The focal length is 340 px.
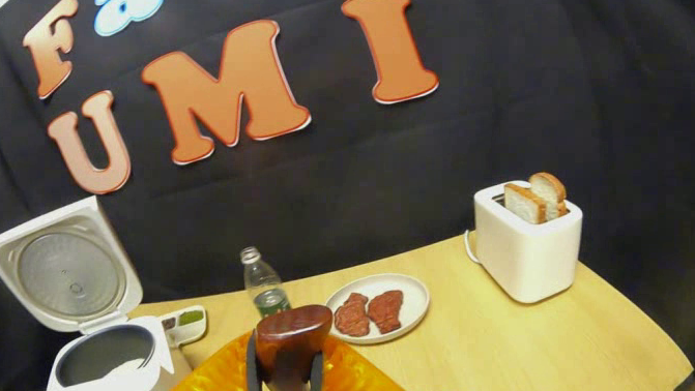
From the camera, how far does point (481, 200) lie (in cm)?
58.4

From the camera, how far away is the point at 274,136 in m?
0.746

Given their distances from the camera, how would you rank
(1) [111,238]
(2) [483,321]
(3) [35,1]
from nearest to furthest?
(1) [111,238] → (2) [483,321] → (3) [35,1]

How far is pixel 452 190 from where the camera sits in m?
0.818

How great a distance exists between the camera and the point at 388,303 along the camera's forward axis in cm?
58.7

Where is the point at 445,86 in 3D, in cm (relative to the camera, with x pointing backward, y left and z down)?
(-73.7, -24.6, -28.9)

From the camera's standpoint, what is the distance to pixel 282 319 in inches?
4.29

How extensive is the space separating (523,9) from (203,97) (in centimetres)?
89.2

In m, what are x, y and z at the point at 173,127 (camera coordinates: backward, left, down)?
(-0.719, 0.421, -0.190)

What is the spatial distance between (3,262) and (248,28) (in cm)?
74.1

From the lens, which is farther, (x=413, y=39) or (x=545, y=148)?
(x=545, y=148)

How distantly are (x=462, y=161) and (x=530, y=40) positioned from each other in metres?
0.434

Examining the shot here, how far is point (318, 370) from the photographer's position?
0.325 feet

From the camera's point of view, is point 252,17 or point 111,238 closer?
point 111,238

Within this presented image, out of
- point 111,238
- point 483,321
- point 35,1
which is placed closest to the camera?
point 111,238

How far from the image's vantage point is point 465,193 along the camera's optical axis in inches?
32.45

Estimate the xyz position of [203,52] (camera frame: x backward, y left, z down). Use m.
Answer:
(-0.666, 0.327, -0.389)

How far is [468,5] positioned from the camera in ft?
2.206

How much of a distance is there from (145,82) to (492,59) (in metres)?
0.878

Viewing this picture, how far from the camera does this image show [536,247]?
425 mm

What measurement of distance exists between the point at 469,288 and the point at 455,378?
23.1 centimetres

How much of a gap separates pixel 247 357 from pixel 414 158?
73.1cm
